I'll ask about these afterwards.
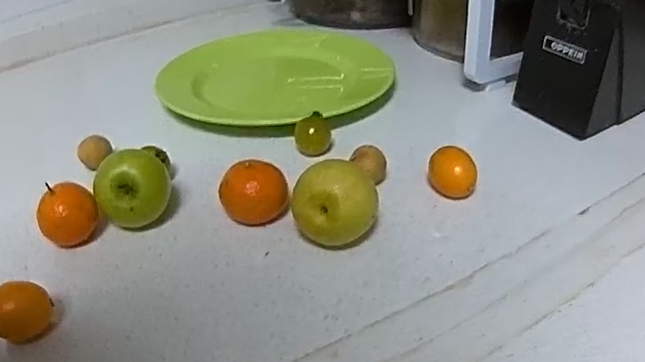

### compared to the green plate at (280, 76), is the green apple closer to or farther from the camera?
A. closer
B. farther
A

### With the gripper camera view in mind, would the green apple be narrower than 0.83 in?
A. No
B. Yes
A

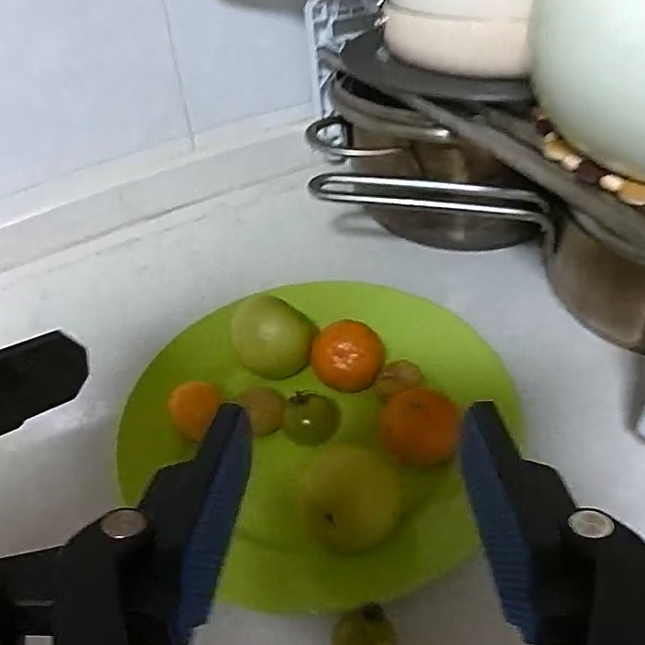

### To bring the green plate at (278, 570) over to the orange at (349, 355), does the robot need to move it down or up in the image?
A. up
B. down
A

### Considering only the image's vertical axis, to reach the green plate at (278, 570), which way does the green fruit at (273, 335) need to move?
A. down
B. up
A

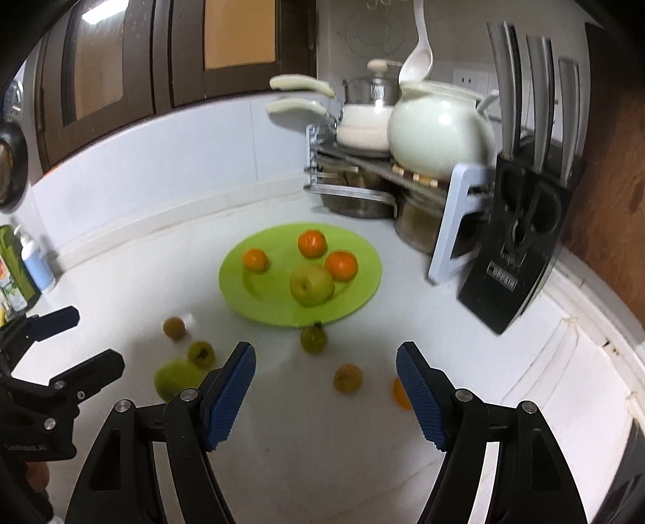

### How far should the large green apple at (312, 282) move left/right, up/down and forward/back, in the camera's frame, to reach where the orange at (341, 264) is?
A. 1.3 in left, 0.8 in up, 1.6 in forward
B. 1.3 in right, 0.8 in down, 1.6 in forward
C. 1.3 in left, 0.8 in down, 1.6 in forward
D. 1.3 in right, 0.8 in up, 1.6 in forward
D

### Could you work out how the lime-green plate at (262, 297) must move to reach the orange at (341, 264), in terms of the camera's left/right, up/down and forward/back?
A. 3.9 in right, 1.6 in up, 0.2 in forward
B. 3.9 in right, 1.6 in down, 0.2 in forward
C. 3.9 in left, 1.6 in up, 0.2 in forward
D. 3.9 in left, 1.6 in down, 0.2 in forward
A

